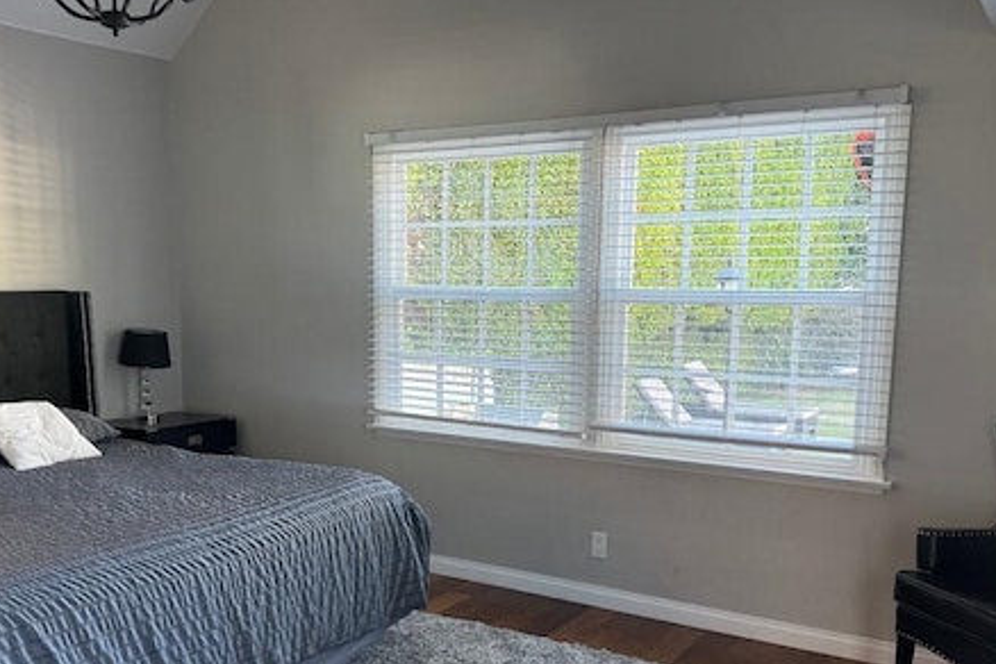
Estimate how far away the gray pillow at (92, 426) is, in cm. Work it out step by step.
Edges: (58, 408), (119, 435)
True span ≈ 29.4 cm
Span in pixels = √((119 - 58)² + (435 - 408)²) = 67 px
Focal length ≈ 980 px
Distance from the camera = focal length · true span / span in pixels = 980 · 29.4 / 67 = 430.0 cm
